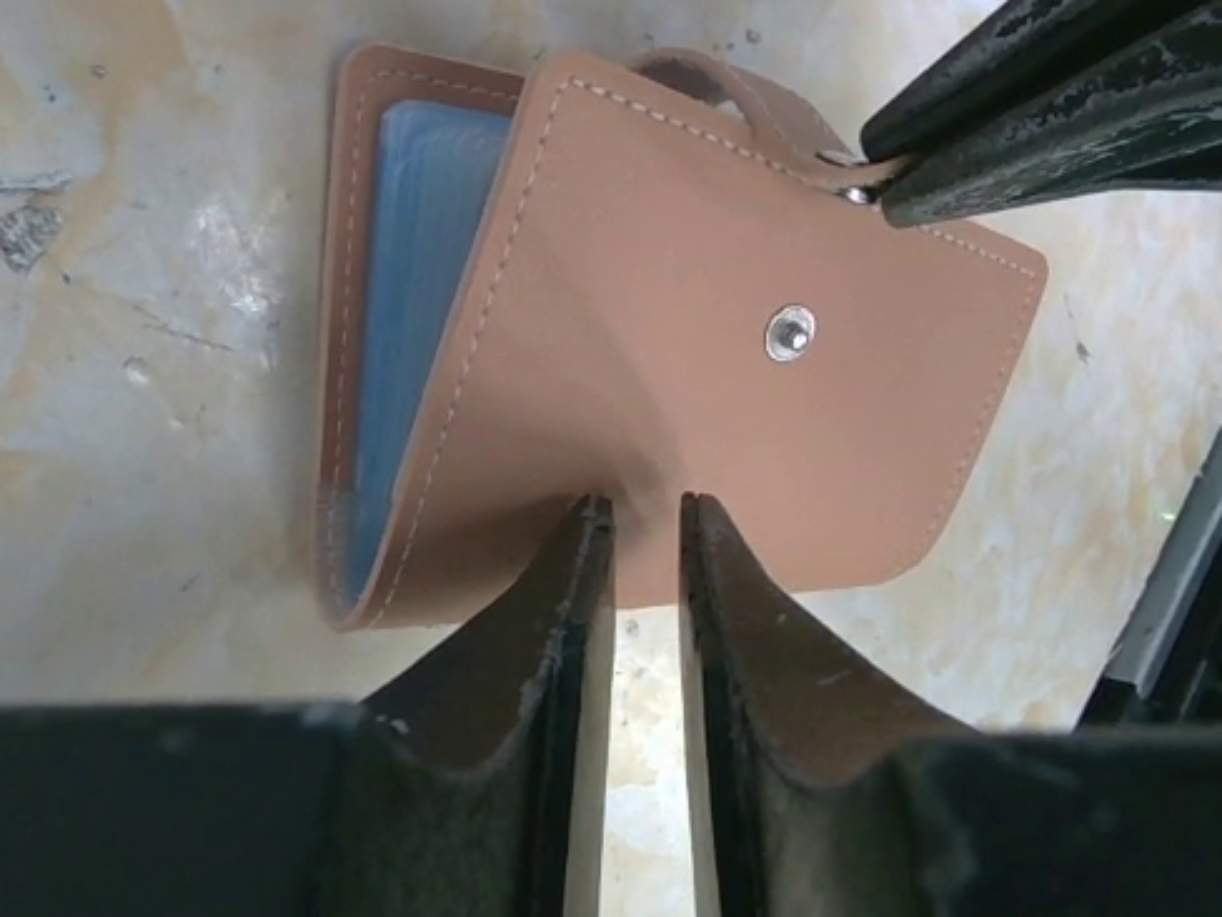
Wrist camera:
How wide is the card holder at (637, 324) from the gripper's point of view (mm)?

about 109 millimetres

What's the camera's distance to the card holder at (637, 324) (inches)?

about 5.6 inches

